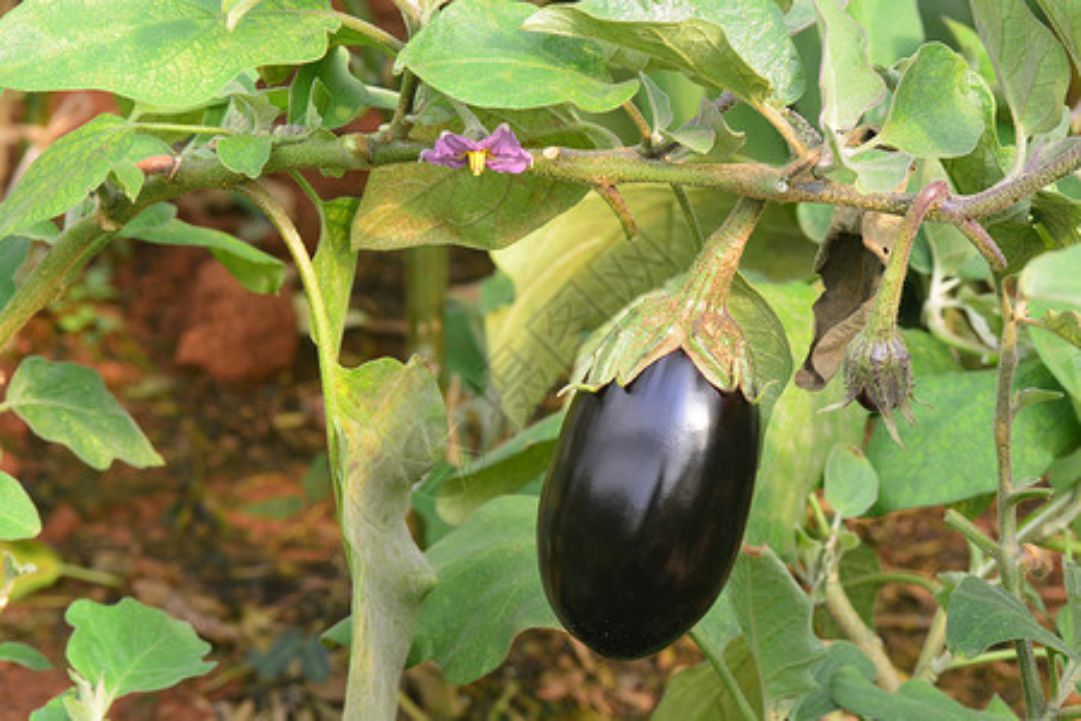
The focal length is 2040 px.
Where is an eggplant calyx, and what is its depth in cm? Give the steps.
Position in the image: (673, 335)
Edges: (601, 344), (748, 344)
Span in the image = 748 − 601 = 147 px
Physical span ≈ 6.1 cm
Depth = focal length × physical span ÷ span in the image = 2040 × 6.1 ÷ 147 = 84.7 cm
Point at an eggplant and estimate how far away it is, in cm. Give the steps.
Position in the image: (647, 505)
Edges: (599, 652), (693, 364)
Span in the image = √((693 − 599)² + (652 − 364)²) = 303 px
Physical span ≈ 12.6 cm
Depth = focal length × physical span ÷ span in the image = 2040 × 12.6 ÷ 303 = 84.8 cm
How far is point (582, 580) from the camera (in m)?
0.86
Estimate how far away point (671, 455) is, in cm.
83.6
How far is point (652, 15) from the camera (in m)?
0.78
